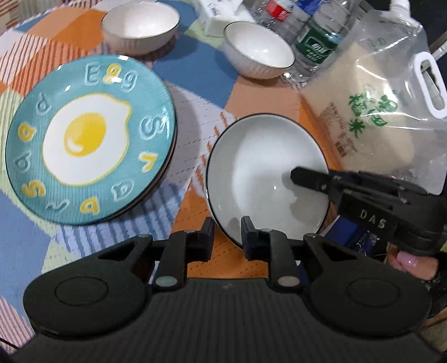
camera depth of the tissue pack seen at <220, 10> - 0.302 m
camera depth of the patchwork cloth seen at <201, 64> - 0.311 m
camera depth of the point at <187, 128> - 0.261 m
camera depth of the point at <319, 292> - 0.052 m
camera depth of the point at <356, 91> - 0.230 m
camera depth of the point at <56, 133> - 0.184 m
